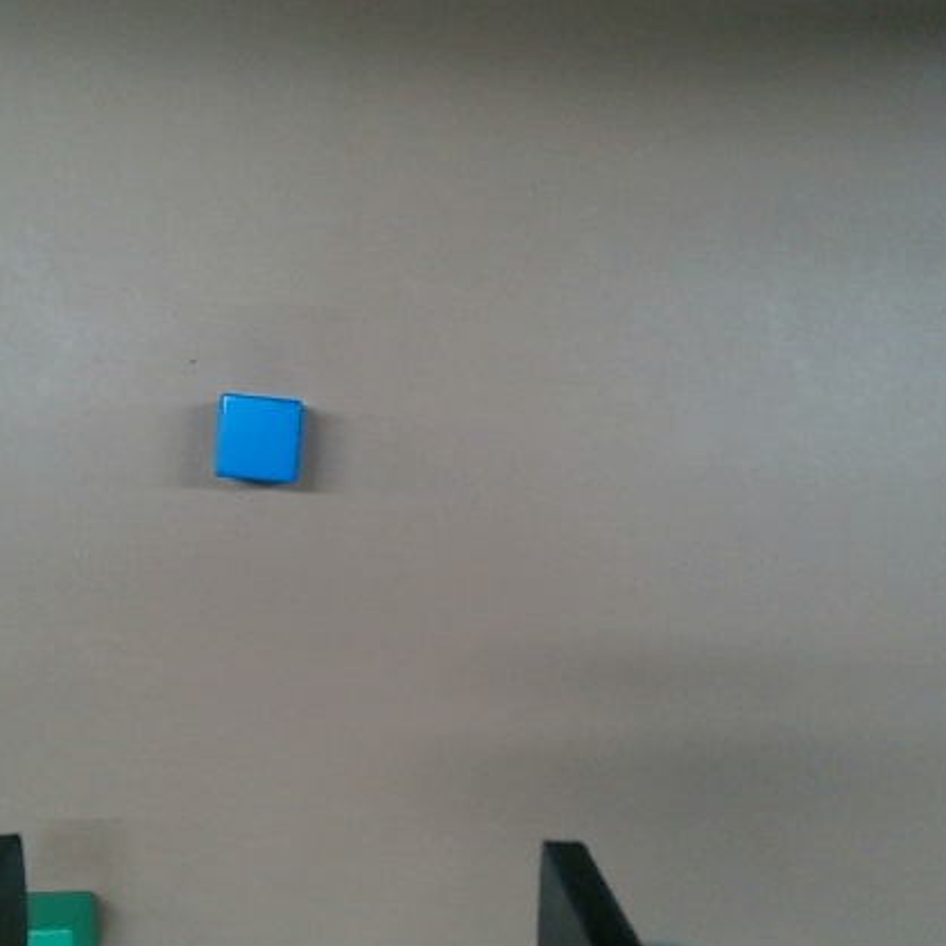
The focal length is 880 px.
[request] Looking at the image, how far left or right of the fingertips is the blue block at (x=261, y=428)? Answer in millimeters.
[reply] left by 39 mm
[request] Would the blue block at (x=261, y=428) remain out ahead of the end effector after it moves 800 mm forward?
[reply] nope
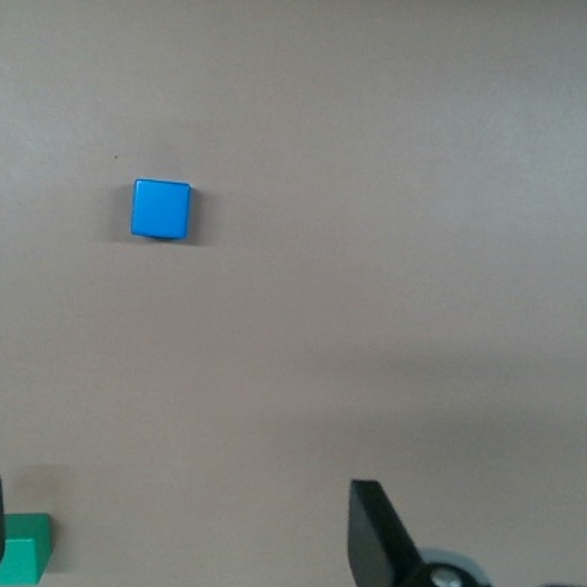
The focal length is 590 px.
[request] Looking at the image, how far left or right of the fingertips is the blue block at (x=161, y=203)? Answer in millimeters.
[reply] left by 39 mm
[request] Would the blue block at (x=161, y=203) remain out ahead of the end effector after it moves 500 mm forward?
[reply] nope
